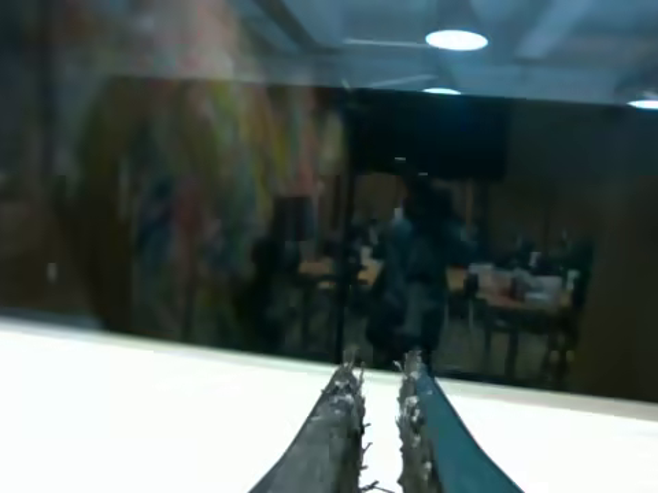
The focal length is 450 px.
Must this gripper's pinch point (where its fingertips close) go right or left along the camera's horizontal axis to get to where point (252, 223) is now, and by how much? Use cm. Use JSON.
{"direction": "left", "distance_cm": 13.6}

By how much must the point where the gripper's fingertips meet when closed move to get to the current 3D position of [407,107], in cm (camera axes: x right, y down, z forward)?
(11.5, -25.1, 58.8)

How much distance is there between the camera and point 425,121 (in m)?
0.68

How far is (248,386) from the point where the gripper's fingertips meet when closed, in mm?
651

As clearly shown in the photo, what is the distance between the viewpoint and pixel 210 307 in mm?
813

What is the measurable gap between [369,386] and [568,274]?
0.36 metres

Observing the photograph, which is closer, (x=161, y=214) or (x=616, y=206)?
(x=616, y=206)

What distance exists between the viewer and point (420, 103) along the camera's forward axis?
67.7 centimetres

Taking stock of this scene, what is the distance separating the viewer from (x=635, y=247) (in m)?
0.63

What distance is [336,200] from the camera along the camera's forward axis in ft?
2.42

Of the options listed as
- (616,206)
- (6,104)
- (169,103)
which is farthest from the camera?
(6,104)

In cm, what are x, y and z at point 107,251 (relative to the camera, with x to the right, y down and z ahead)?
(-40.0, 0.9, 84.5)

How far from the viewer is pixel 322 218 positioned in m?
0.75

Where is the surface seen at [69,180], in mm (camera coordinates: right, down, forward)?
(-464, -120, 838)

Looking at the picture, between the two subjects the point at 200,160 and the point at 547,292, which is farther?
the point at 200,160

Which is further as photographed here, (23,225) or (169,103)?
(23,225)

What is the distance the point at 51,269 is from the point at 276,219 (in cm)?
44.9

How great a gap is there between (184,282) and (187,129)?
0.27 metres

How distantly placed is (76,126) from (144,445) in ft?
1.81

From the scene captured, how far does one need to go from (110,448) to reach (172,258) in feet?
1.06

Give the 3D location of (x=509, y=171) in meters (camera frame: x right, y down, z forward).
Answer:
(0.279, -0.116, 0.664)

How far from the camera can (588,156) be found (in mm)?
631

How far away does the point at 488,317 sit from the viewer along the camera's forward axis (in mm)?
700

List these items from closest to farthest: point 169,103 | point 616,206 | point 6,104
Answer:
1. point 616,206
2. point 169,103
3. point 6,104

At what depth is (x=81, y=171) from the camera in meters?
0.83

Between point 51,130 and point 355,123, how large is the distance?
54.6cm

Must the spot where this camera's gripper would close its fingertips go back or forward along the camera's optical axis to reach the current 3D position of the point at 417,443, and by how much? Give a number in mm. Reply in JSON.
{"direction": "back", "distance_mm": 28}
